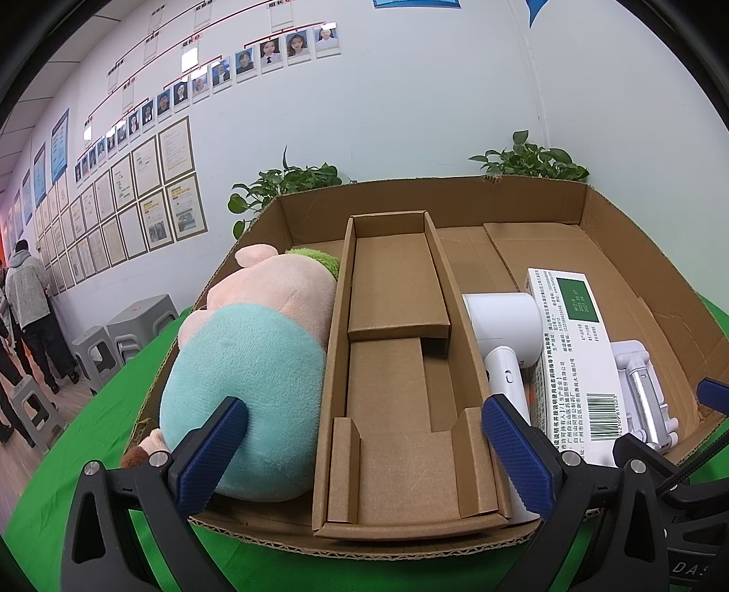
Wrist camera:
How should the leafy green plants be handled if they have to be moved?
Gently, without pulling the leaves

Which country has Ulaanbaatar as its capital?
Mongolia

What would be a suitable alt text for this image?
A robot gripper reaches toward a cardboard box holding a soft toy and several white items.

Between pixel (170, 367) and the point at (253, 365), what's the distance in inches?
3.3 inches

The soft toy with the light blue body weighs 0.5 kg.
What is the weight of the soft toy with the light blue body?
0.5 kg

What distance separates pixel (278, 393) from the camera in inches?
4.6 inches

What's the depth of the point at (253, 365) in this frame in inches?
4.7 inches

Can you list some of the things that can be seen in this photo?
Plush toy, cardboard boxes, potted plants, stools, wall photos

